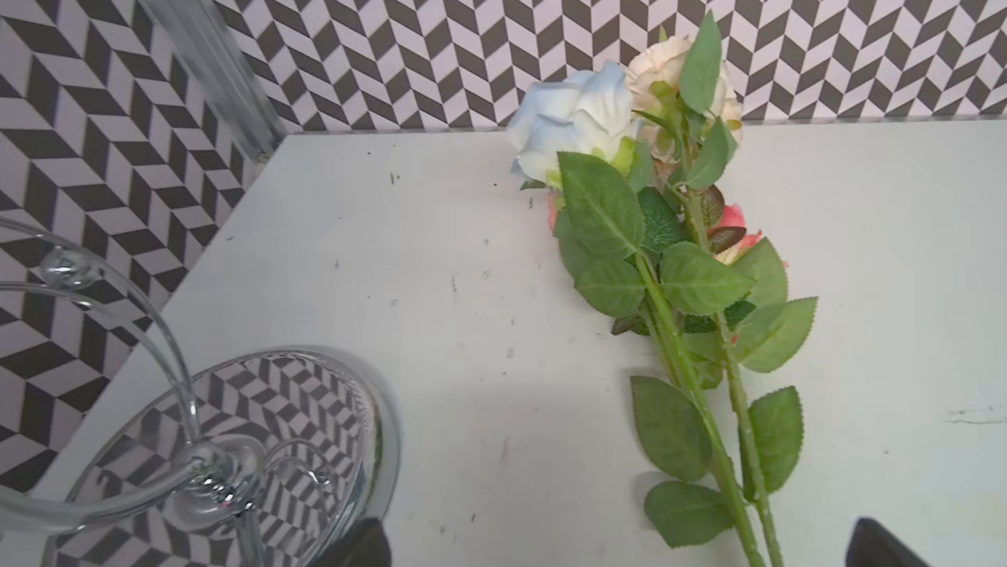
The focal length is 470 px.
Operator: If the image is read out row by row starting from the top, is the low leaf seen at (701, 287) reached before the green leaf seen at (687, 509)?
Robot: Yes.
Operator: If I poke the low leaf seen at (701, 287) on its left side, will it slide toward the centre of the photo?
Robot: No.
